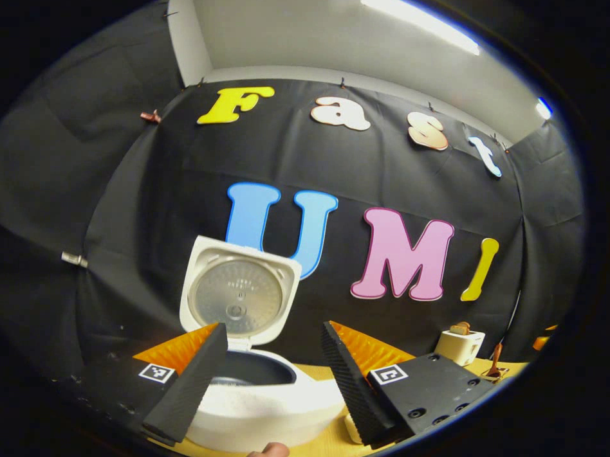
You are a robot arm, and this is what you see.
Question: Find the distance between the spot at <183, 168> and the spot at <278, 220>. Measure in cm.
Answer: 42.4 cm

Question: Find the distance between the spot at <166, 103> and the spot at <365, 132>. Measure in cm.
Answer: 98.4 cm

Question: Find the distance between the spot at <384, 290> and the spot at <143, 210>. Measure in cm.
Answer: 86.9 cm

